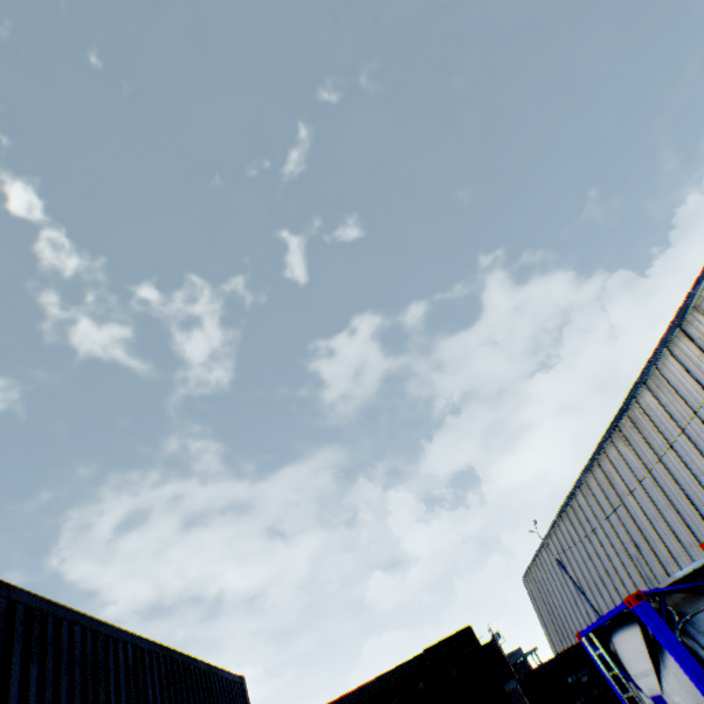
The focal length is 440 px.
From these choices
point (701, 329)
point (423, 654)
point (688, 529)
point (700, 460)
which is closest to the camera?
point (423, 654)

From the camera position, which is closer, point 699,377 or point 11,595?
point 11,595

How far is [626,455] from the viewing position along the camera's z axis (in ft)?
89.6

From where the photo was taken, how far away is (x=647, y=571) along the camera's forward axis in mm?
27392

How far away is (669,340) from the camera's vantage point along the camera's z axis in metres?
22.8

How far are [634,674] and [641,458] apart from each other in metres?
22.6

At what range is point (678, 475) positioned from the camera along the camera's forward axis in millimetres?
23206

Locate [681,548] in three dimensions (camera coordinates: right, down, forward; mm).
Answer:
(18065, 10905, 23800)

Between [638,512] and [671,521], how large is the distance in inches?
113

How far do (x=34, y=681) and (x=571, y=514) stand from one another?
39326 mm

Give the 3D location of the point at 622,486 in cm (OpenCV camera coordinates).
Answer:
(1757, 891, 2835)

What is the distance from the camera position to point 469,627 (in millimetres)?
1961

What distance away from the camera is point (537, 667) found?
14.2 meters

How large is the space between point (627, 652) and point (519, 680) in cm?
889

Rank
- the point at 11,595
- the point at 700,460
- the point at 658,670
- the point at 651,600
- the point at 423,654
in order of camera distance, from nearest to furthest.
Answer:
the point at 423,654
the point at 11,595
the point at 658,670
the point at 651,600
the point at 700,460

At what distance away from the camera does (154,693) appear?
7.24 m

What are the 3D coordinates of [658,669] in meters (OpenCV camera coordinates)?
(4.66, 4.86, 6.50)

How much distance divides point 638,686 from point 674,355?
19.4 m

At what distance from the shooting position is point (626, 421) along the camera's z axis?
87.6 ft

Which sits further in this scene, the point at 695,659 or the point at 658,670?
the point at 658,670

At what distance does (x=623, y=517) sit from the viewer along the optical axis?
2880 cm

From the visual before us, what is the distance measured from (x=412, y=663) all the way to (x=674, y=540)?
98.8 ft

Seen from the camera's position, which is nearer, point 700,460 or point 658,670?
point 658,670
